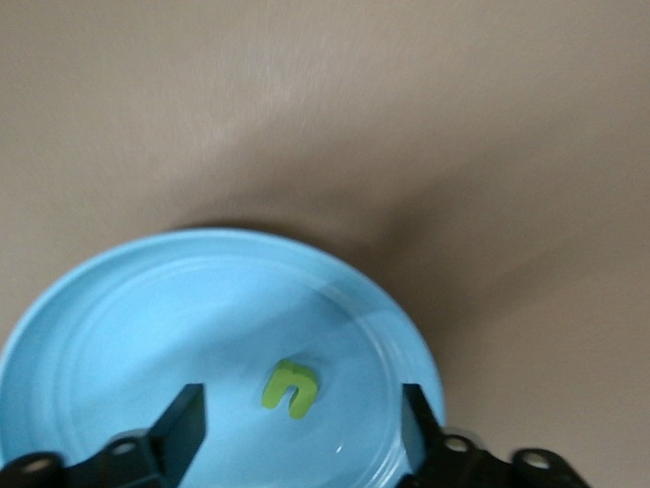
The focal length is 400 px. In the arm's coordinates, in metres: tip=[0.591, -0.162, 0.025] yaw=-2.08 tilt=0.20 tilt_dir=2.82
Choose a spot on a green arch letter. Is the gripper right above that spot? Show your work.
Green arch letter: pixel (287, 375)
Going straight down, the gripper lands at: (304, 370)
Error right in the image: about -0.008 m
Error up in the image: about -0.002 m
Image right, in the arm's axes = (cos(yaw), sin(yaw)) = (cos(-2.08), sin(-2.08)) = (-0.487, -0.873)
Image up, in the arm's axes = (-sin(yaw), cos(yaw)) = (0.873, -0.487)
Move = error right * image right + error up * image up = -0.008 * (-0.487, -0.873) + (-0.002) * (0.873, -0.487) = (0.002, 0.008) m
Goal = tip + move = (0.591, -0.162) + (0.002, 0.008) = (0.593, -0.154) m
Length of the move = sqrt(0.002^2 + 0.008^2) = 0.008 m
Lined up (within 0.02 m)? 0.008 < 0.02, so yes
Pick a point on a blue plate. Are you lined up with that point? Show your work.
Blue plate: pixel (170, 310)
Going straight down, the gripper lands at: (304, 370)
Error right in the image: about -0.059 m
Error up in the image: about 0.030 m
Image right, in the arm's axes = (cos(yaw), sin(yaw)) = (cos(-2.08), sin(-2.08)) = (-0.487, -0.873)
Image up, in the arm's axes = (-sin(yaw), cos(yaw)) = (0.873, -0.487)
Move = error right * image right + error up * image up = -0.059 * (-0.487, -0.873) + 0.030 * (0.873, -0.487) = (0.055, 0.037) m
Goal = tip + move = (0.591, -0.162) + (0.055, 0.037) = (0.646, -0.125) m
Length of the move = sqrt(0.055^2 + 0.037^2) = 0.066 m
Lined up (within 0.02 m)? 0.066 >= 0.02, so no
